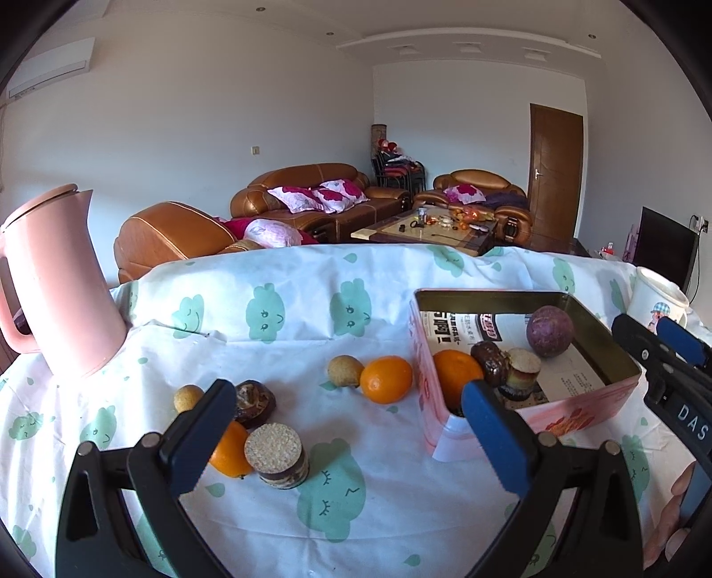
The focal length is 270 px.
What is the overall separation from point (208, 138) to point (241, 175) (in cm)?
54.4

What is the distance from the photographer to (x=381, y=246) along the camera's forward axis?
0.300m

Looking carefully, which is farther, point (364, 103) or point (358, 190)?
point (364, 103)

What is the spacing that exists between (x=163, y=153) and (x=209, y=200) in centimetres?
67.0

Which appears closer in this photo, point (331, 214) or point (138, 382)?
point (138, 382)

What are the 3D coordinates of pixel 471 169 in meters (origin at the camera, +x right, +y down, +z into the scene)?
(1.853, -2.031, 3.438)

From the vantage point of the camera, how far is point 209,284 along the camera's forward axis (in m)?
0.285

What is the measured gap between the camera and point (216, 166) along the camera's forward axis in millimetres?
2105

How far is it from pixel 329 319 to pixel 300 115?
11.097ft

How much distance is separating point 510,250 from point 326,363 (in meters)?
0.269

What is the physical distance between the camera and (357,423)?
0.181 m

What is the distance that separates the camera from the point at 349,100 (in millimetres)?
3271

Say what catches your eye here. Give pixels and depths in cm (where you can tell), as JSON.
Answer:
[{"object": "pink tin box", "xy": [579, 407]}, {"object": "round layered cake", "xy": [523, 371], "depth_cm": 17.1}, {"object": "pink jug", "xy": [58, 285]}, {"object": "purple passion fruit", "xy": [550, 331], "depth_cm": 19.8}, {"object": "dark dried fruit", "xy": [254, 403], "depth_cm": 17.5}]

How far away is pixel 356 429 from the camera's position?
0.580 feet

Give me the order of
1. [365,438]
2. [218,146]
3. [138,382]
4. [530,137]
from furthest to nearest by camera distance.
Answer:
[530,137] → [218,146] → [138,382] → [365,438]

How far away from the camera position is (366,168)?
405.8 centimetres

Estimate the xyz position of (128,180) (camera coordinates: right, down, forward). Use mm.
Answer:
(-1714, -966, 1438)

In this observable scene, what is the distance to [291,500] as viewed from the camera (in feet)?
0.424
